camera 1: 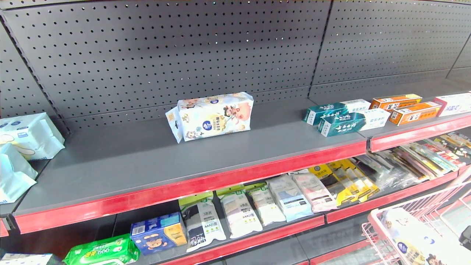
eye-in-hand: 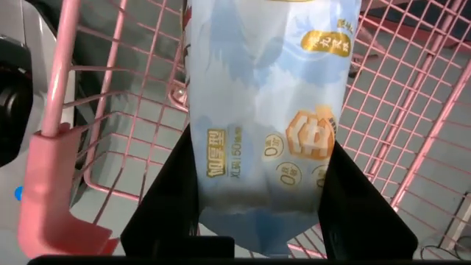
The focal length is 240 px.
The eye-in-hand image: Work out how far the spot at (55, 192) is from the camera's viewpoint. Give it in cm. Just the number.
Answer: 14.1
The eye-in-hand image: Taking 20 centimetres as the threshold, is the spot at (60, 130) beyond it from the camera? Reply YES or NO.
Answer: NO
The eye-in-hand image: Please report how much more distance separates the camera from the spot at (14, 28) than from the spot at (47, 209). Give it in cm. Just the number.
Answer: 39.8
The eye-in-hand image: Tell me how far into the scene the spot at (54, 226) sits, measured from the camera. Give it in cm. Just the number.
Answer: 14.7
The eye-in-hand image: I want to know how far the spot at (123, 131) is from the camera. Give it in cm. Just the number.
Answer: 84.4
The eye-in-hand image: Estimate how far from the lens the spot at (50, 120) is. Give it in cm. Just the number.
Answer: 12.6
